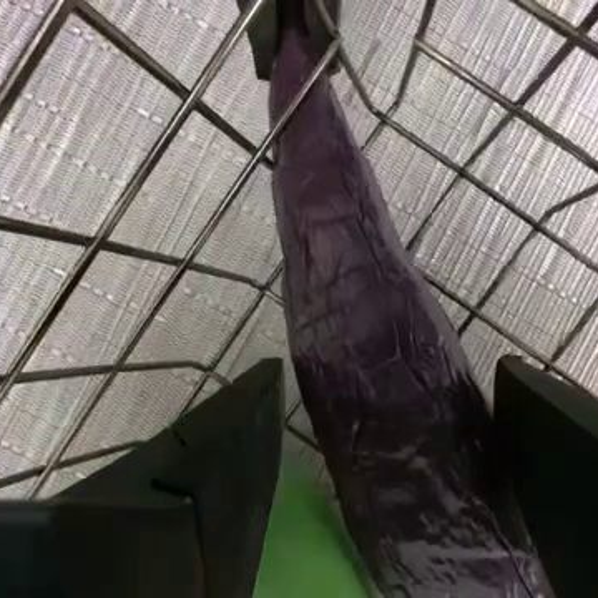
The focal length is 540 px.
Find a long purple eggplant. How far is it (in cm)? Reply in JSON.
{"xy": [394, 404], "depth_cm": 9.3}
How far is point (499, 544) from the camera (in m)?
0.091
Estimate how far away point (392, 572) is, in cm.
9.7
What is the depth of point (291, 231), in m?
0.098
